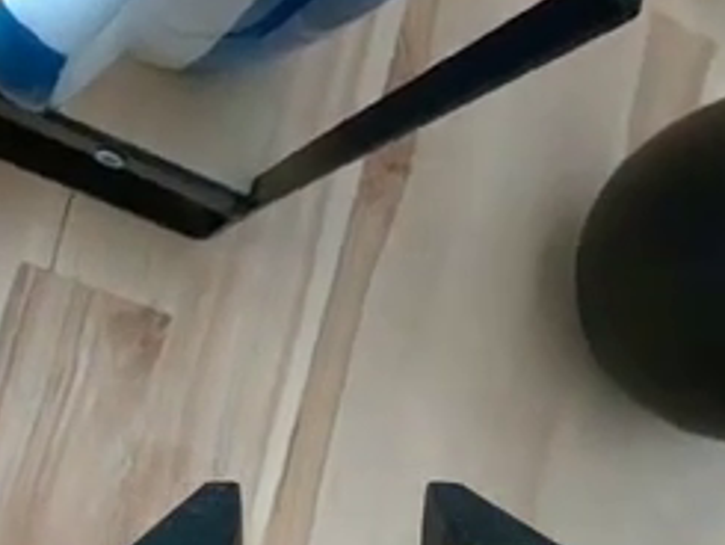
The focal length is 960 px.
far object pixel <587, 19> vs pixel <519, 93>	pixel <519, 93>
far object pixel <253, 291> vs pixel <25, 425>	pixel <253, 291>
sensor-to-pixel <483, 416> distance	30 centimetres
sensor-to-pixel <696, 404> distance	28 centimetres
